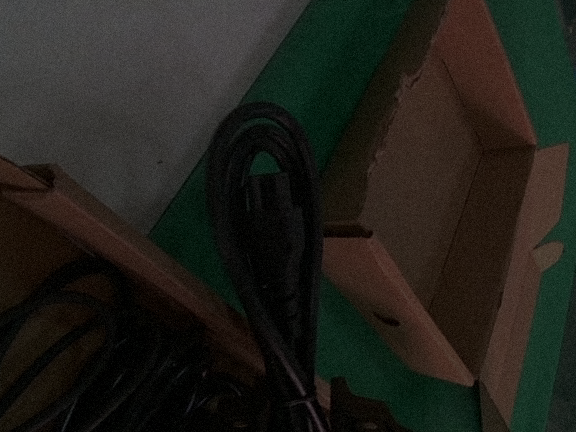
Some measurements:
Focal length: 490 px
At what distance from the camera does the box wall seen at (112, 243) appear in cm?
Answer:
16.4
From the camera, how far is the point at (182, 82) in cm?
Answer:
24.7
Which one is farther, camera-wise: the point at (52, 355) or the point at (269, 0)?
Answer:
point at (269, 0)
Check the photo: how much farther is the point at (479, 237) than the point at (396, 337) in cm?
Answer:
9.3
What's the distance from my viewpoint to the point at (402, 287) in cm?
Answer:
27.4
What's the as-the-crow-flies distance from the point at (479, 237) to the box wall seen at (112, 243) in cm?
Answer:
34.7
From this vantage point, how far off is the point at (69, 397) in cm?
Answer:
16.9
